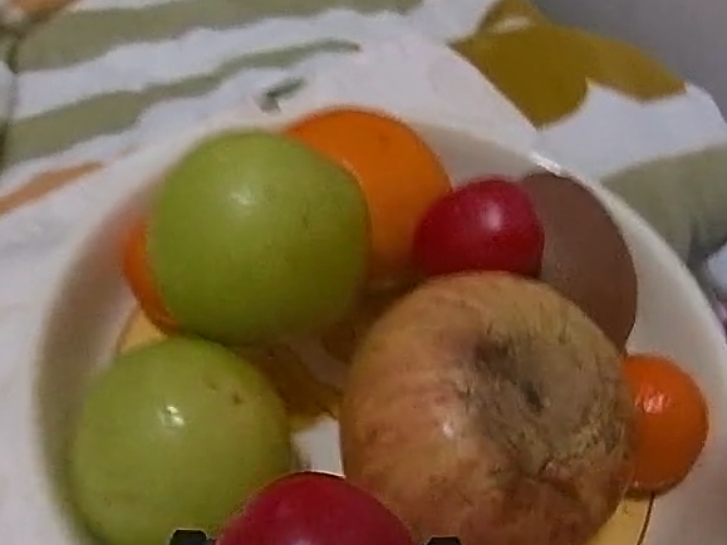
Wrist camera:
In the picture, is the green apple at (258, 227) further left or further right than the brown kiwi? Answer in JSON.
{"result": "left"}
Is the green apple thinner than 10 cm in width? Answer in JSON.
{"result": true}
